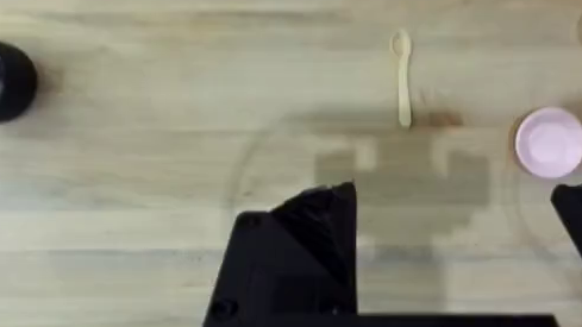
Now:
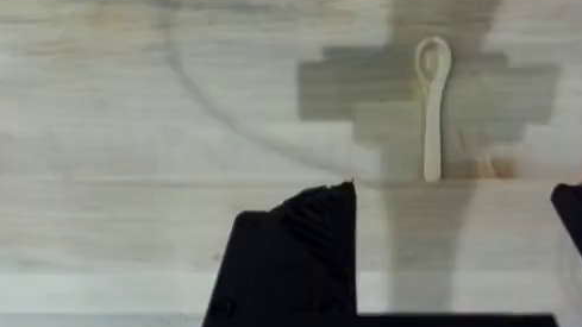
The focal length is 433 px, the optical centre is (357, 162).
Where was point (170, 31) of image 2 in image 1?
[239, 29]
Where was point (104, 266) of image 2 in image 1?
[160, 204]
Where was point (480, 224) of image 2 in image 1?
[443, 164]
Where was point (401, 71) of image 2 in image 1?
[380, 53]
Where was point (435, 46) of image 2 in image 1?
[401, 35]
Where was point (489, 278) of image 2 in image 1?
[457, 213]
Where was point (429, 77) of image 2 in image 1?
[398, 56]
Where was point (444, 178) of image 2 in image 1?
[413, 126]
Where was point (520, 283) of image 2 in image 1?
[481, 218]
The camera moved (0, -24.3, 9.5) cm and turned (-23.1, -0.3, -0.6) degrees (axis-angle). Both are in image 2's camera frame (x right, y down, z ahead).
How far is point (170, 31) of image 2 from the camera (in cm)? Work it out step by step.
Same point in image 1: (239, 29)
Lens distortion: small
With the camera's turn undone = (239, 29) rotated by (23.1, 0.3, 0.6) degrees = (215, -205)
Shift in y = -205 - 31 = -236 px
Pixels from centre = -205 - 162 = -367 px
Depth = (focal length * move down - pixels from centre * move ahead) / shift = (433 * (-24.3) - (-367) * 9.5) / (-236) = (-10521.9 - (-3486.5)) / (-236) = -7035.4 / (-236) = 29.8 cm
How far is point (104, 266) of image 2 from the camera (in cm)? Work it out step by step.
Same point in image 1: (160, 204)
Lens distortion: small
With the camera's turn undone = (160, 204) rotated by (23.1, 0.3, 0.6) degrees = (154, 23)
Shift in y = 23 - 266 = -243 px
Pixels from centre = 23 - 162 = -139 px
Depth = (focal length * move down - pixels from centre * move ahead) / shift = (433 * (-24.3) - (-139) * 9.5) / (-243) = (-10521.9 - (-1320.5)) / (-243) = -9201.4 / (-243) = 37.9 cm
